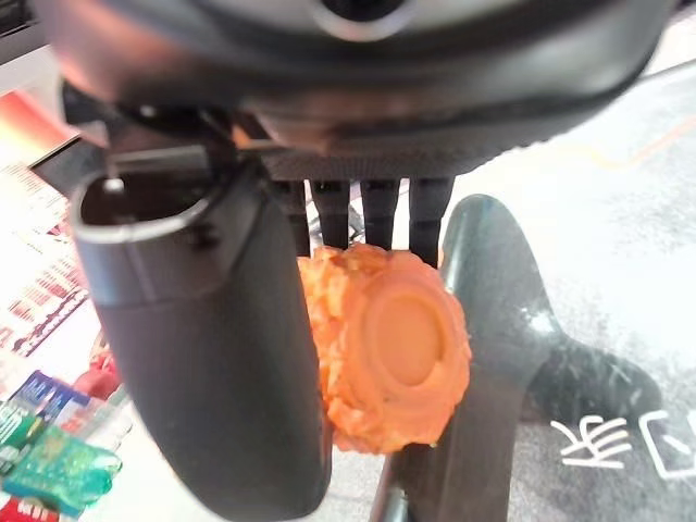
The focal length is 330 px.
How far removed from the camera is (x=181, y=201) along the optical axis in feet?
0.157

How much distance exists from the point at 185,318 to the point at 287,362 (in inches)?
0.79

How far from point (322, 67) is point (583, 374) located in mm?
192

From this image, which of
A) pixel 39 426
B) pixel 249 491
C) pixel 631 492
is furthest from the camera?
pixel 39 426

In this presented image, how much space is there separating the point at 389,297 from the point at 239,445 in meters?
0.063

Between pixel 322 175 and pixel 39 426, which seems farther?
pixel 39 426

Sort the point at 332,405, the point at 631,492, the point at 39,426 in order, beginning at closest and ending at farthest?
the point at 332,405
the point at 631,492
the point at 39,426

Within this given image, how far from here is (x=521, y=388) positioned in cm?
17.2

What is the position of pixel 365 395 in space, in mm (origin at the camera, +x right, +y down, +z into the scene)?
(6, 39, 103)

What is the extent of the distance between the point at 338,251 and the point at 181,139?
0.076 meters

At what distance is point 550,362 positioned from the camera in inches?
7.01

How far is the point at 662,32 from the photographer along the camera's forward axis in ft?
0.140

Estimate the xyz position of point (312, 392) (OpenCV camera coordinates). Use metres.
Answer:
(-0.008, 0.026, 0.070)

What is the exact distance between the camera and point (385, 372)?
0.106m

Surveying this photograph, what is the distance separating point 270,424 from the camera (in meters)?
0.061

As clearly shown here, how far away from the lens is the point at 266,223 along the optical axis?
0.176 ft

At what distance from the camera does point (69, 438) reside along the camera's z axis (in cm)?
36.8

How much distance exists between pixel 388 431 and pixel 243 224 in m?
0.084

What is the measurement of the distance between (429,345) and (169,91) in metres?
0.098

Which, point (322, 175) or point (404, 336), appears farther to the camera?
point (404, 336)

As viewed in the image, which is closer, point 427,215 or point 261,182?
point 261,182

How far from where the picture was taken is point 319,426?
2.93 inches

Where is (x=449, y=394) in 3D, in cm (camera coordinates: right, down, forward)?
(3.5, 4.3, 11.5)
